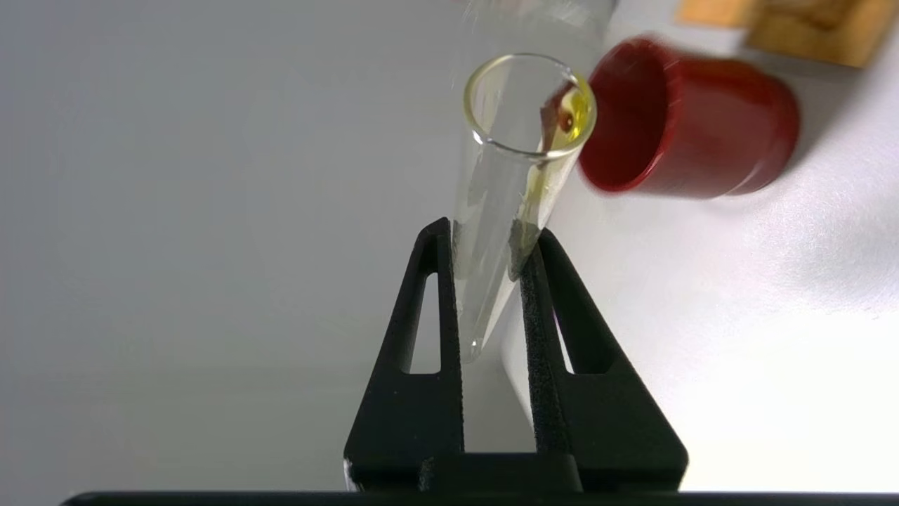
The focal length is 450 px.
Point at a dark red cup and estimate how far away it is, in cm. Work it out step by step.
Position in the image: (694, 135)
Opposite edges: (682, 195), (700, 57)
Size in pixels = sqrt((700 - 682)**2 + (195 - 57)**2) = 139 px
Real size ~ 7.0 cm
Depth = focal length * real size / size in pixels = 450 * 7.0 / 139 = 22.7 cm
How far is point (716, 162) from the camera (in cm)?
22.9
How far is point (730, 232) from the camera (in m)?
0.281
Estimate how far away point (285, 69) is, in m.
0.357
